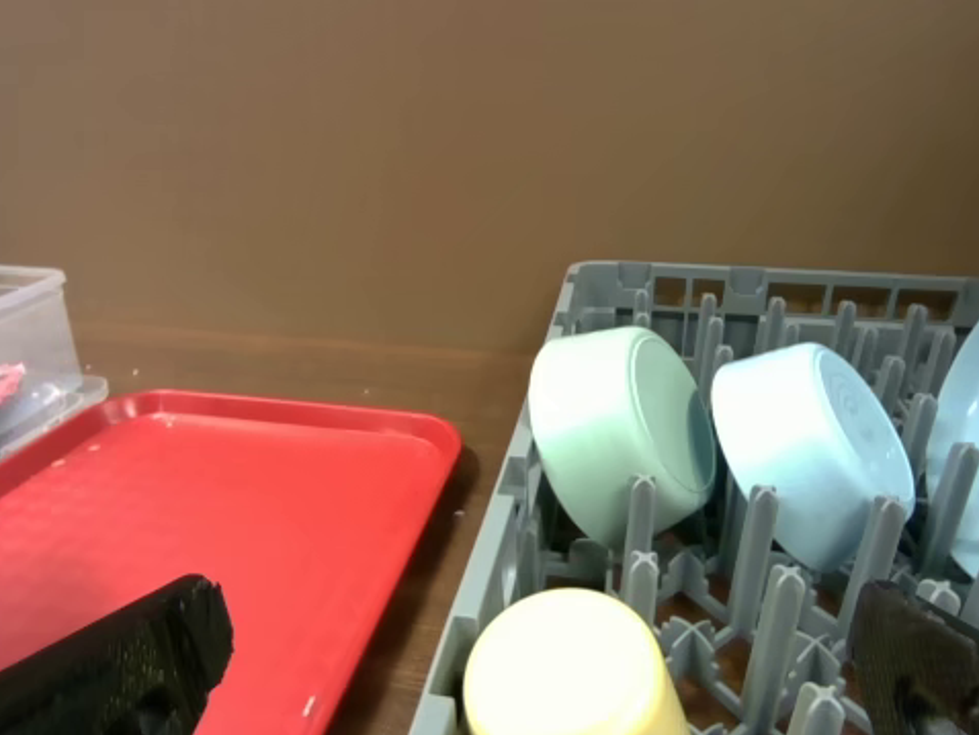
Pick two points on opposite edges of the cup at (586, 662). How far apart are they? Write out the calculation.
Physical span: about 5.6 cm
Opposite edges: (467, 662), (664, 662)
Span in the image = 664 - 467 = 197 px
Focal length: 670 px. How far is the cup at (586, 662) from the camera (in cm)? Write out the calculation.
Distance from the camera = focal length * physical span / span in the image = 670 * 5.6 / 197 = 19.0 cm
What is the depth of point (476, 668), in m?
0.19
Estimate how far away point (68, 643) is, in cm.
6.9
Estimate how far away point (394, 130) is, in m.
0.58
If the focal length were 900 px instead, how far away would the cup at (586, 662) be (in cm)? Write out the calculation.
Distance from the camera = focal length * physical span / span in the image = 900 * 5.6 / 197 = 25.6 cm
